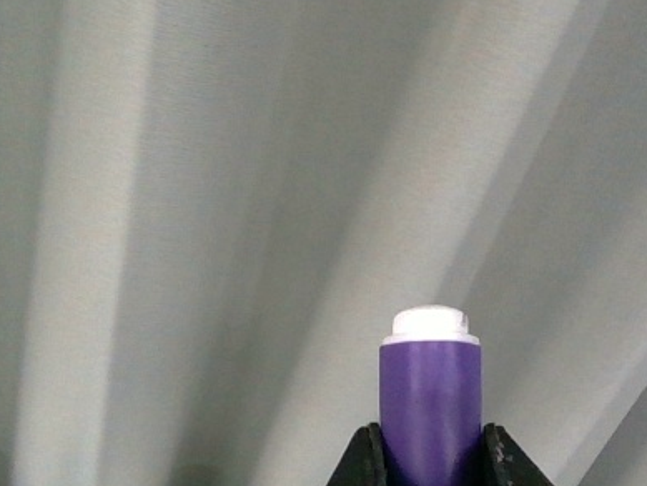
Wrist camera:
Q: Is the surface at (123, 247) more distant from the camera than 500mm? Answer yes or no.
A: no
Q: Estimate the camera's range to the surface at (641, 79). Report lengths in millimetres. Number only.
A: 346
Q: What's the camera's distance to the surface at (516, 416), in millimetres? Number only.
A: 449
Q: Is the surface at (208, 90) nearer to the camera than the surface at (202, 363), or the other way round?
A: surface at (208, 90)
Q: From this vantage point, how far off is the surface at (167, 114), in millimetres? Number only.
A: 275
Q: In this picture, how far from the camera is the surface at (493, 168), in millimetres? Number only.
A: 311
